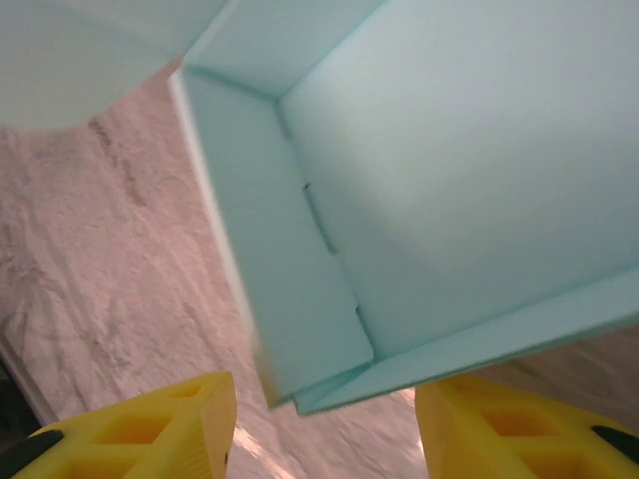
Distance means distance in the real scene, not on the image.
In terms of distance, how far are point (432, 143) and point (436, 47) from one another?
0.03 m

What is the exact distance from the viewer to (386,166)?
4.61 inches

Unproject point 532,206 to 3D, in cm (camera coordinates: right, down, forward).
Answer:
(5.1, -0.8, 9.3)

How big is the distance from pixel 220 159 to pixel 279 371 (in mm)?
62

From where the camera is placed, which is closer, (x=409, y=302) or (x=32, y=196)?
(x=409, y=302)

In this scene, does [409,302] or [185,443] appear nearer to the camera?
[185,443]

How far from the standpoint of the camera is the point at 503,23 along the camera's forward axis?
9.9 cm

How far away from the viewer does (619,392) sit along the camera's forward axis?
8.5 centimetres

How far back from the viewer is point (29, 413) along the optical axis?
0.29m

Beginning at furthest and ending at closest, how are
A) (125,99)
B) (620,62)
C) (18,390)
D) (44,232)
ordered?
(18,390)
(44,232)
(125,99)
(620,62)

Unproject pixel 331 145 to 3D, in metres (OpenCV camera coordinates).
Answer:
(0.004, -0.031, 0.129)

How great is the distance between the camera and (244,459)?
0.502 ft

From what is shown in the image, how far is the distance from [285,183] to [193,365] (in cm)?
9.9

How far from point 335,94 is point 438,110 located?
36 millimetres

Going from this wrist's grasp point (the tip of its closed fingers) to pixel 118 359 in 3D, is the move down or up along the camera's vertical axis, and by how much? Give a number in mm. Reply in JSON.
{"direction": "down", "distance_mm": 31}

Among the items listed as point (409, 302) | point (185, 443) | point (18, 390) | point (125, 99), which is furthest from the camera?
point (18, 390)

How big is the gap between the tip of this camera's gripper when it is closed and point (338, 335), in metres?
0.02

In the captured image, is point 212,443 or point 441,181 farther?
point 441,181

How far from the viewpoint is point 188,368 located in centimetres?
17.6

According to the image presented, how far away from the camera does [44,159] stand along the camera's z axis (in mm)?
285

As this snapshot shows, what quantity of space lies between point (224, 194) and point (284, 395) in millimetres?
56

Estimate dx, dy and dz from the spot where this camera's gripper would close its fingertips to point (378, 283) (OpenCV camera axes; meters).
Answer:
(0.016, -0.022, 0.025)

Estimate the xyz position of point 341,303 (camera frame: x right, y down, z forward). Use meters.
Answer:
(0.006, 0.020, 0.120)

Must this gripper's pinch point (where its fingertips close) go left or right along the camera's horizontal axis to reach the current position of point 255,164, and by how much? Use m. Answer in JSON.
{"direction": "left", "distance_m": 0.022}

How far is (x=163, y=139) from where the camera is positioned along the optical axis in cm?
19.2

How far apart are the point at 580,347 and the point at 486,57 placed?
75mm

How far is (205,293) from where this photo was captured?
0.557 feet
